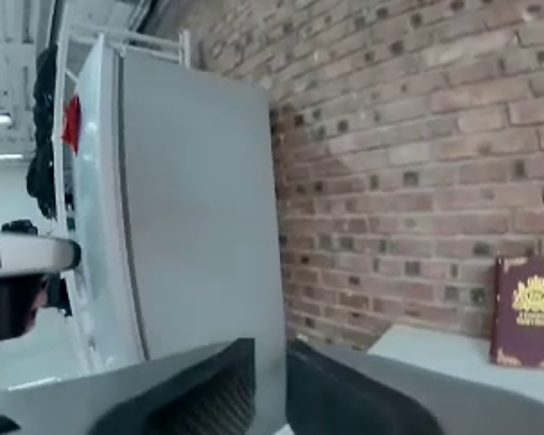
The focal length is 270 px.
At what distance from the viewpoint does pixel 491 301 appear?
536mm

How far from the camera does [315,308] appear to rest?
92.5 cm

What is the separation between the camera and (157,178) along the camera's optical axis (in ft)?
1.994

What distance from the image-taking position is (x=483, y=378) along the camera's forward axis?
419 mm

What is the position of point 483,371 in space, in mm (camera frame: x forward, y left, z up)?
(438, -439, -324)

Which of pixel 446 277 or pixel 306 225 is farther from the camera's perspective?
pixel 306 225

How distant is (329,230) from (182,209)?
0.459 meters

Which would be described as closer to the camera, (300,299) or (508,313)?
(508,313)

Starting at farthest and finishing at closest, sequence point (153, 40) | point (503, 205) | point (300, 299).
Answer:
point (153, 40)
point (300, 299)
point (503, 205)

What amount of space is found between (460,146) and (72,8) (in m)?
1.521

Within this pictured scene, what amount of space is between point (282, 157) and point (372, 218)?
39.4cm

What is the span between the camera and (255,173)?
0.847m

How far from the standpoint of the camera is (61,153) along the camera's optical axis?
851mm

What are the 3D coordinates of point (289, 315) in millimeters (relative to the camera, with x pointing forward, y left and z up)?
(1010, -69, -377)

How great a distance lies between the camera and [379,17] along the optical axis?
0.634 m

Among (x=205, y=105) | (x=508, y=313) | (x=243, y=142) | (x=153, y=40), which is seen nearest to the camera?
(x=508, y=313)

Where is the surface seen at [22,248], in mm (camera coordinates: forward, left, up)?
(152, 179, -25)

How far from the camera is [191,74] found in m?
0.668

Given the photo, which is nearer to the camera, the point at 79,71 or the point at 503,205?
the point at 503,205

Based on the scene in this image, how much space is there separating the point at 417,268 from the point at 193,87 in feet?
2.557

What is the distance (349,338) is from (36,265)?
876 millimetres

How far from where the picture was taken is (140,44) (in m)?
1.100

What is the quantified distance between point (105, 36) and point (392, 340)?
1019 millimetres
